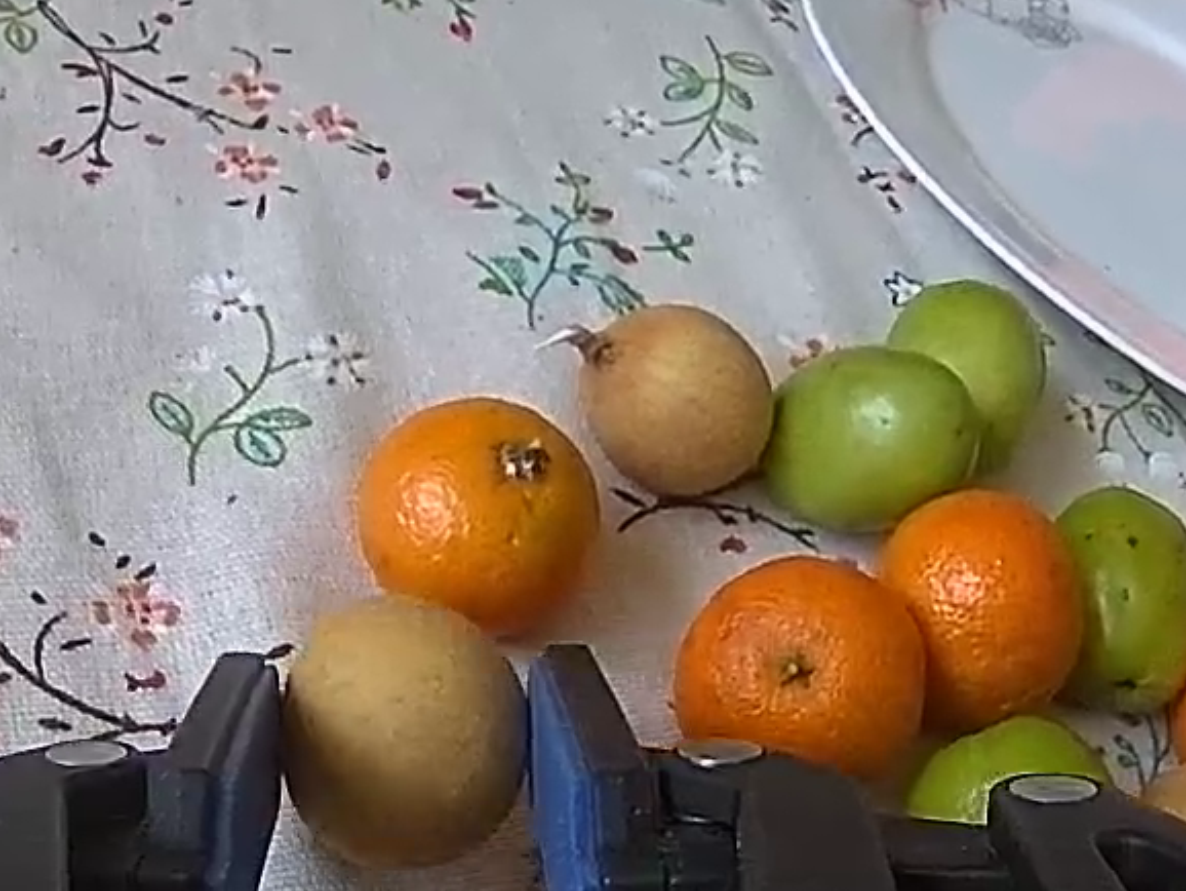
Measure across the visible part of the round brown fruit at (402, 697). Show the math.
True size ≈ 2.6 cm
Opposite edges: (399, 597), (409, 864)
Size in the image = √((409 - 399)² + (864 - 597)²) = 267 px
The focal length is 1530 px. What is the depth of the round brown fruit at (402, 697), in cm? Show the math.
Depth = focal length · true size / size in the image = 1530 · 2.6 / 267 = 14.9 cm
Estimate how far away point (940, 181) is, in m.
0.27
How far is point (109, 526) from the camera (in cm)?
19.9
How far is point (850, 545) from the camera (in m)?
0.23
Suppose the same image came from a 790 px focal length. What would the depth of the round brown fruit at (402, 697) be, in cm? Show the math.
Depth = focal length · true size / size in the image = 790 · 2.6 / 267 = 7.7 cm
